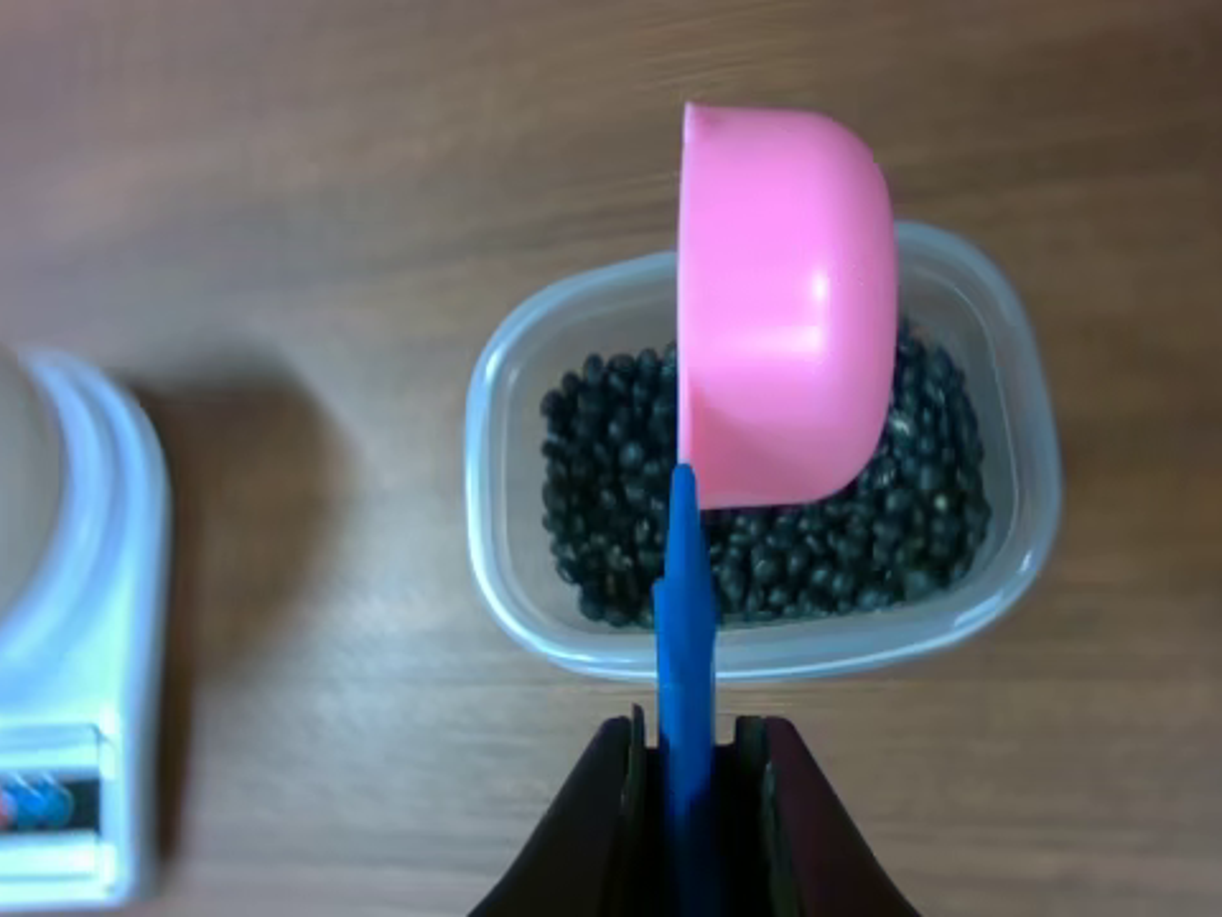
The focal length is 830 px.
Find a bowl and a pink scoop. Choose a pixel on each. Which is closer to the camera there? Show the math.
Bowl: pixel (604, 314), depth ~ 25.3 cm
Pink scoop: pixel (787, 243), depth ~ 13.2 cm
Depths: 13.2 < 25.3
Closer: pink scoop
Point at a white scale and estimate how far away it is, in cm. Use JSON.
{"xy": [29, 729], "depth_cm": 31.5}
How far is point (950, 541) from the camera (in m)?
0.239
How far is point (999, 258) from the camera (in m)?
0.293
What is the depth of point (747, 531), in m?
0.260
